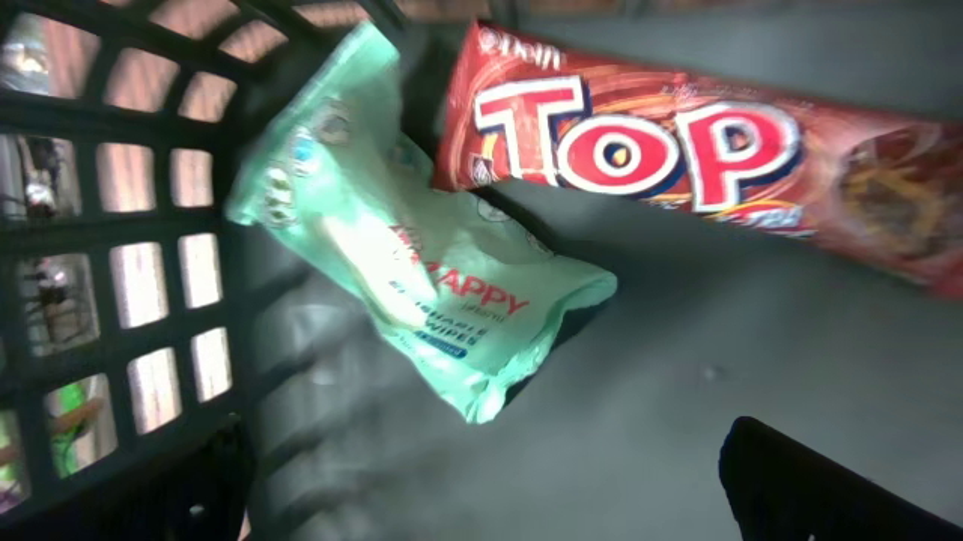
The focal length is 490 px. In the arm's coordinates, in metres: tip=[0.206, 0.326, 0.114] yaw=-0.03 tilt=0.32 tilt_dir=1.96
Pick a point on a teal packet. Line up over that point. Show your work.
Teal packet: at (467, 290)
Where the gripper would land: (502, 369)
Error right in the image ≈ -0.012 m
Error up in the image ≈ 0.021 m
Image right, in the arm's axes = (cos(yaw), sin(yaw)) = (cos(-0.03), sin(-0.03)) = (1.000, -0.030)
Image up, in the arm's axes = (-sin(yaw), cos(yaw)) = (0.030, 1.000)
Move = error right × image right + error up × image up = -0.012 × (1.000, -0.030) + 0.021 × (0.030, 1.000) = (-0.011, 0.021) m
New position = tip + move = (0.206, 0.326) + (-0.011, 0.021) = (0.195, 0.347) m
Distance to move = √((-0.011)² + 0.021²) = 0.024 m
Lined up before moving (within 0.02 m)? 0.024 ≥ 0.02, so no
